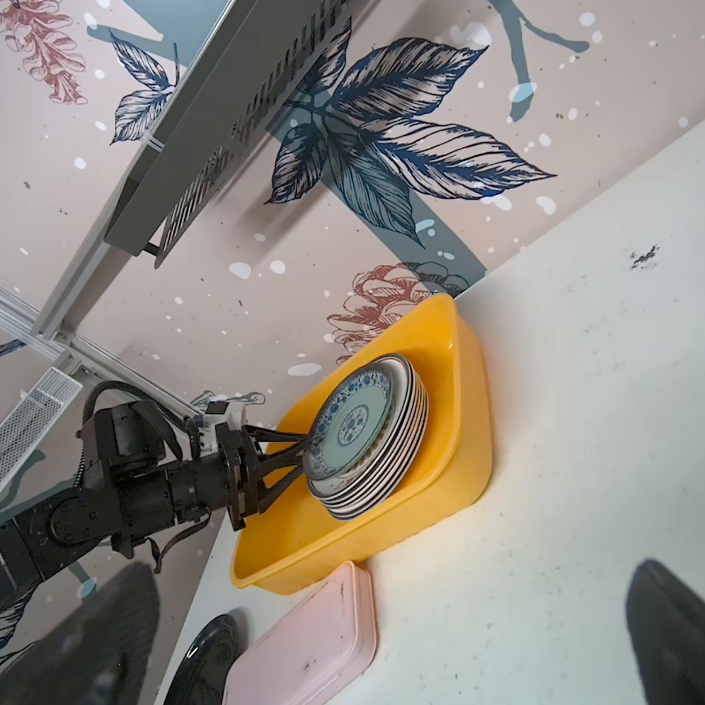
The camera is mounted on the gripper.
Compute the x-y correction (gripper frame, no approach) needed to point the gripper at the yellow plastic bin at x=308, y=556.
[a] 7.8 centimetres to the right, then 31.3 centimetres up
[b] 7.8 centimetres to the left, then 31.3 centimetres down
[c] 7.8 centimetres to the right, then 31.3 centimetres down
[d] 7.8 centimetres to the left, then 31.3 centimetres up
[b]
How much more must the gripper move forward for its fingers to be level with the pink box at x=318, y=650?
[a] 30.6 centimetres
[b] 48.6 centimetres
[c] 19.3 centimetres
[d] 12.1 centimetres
[c]
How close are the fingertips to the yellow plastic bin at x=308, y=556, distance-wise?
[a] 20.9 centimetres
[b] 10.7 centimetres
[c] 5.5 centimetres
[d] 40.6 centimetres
[d]
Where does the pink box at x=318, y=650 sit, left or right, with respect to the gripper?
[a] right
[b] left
[b]
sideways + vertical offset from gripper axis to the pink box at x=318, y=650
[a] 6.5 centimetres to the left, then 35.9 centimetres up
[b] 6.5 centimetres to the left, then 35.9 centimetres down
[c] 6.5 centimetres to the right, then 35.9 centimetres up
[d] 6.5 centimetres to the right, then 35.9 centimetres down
[b]
